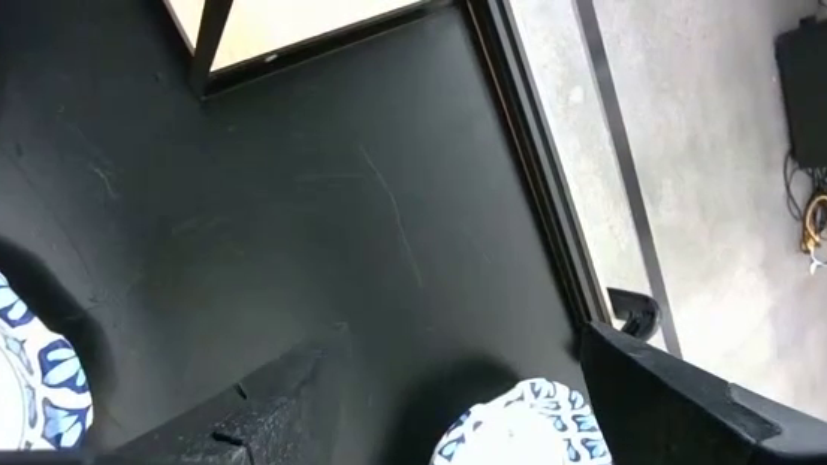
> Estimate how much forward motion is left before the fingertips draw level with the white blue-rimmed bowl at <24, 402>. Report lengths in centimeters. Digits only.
10.2
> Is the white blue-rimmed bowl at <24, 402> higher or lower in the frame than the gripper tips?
lower
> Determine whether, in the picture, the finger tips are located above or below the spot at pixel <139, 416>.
above
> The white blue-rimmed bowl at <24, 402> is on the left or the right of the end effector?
left
